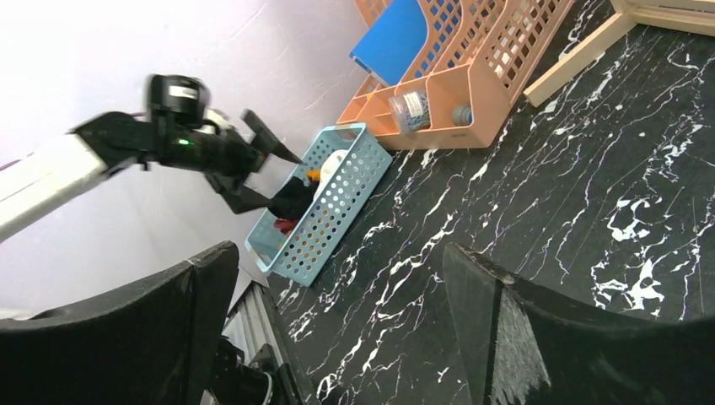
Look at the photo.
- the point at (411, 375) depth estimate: 36.1cm
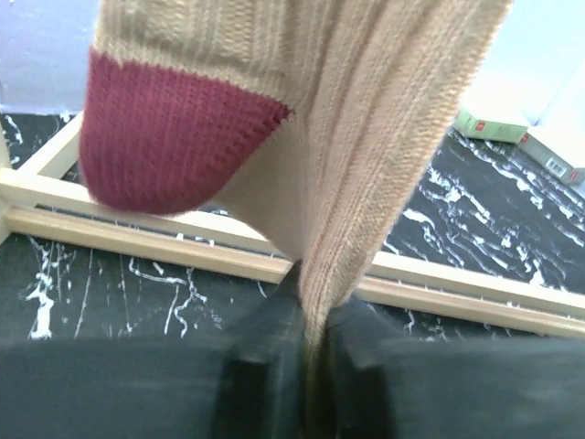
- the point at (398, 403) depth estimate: 3.6cm
